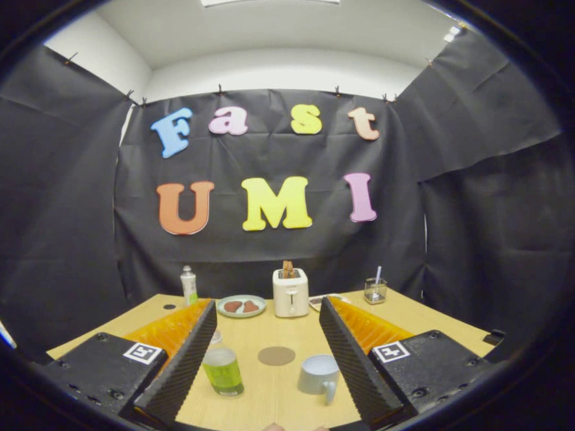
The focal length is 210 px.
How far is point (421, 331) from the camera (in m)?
0.391
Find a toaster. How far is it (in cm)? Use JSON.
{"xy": [289, 292], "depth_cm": 67.1}
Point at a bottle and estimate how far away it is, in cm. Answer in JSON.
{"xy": [223, 367], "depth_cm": 23.5}
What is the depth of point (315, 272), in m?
0.989
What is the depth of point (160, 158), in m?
1.039
